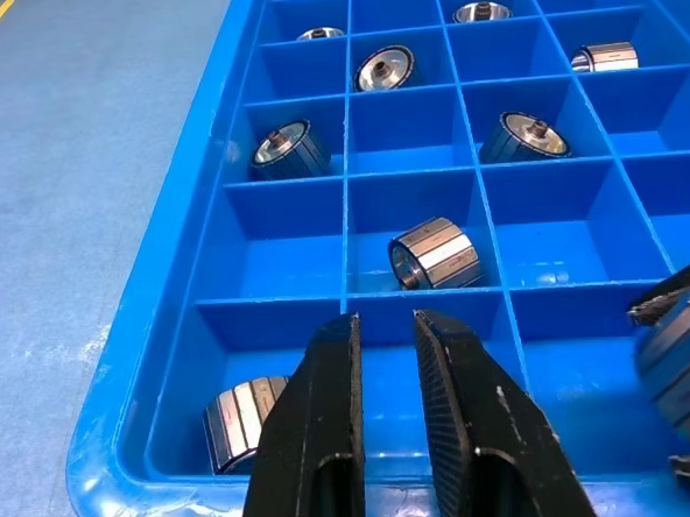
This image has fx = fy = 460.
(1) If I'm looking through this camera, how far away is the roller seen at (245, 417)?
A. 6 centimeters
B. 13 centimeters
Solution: B.
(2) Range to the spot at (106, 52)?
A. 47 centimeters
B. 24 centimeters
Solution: A.
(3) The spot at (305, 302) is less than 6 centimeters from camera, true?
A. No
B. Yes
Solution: A.
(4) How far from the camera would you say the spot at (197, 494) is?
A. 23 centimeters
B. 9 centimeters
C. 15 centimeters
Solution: B.
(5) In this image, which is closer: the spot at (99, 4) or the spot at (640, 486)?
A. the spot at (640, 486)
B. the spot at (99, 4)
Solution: A.
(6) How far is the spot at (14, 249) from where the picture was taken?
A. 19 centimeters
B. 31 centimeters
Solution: B.
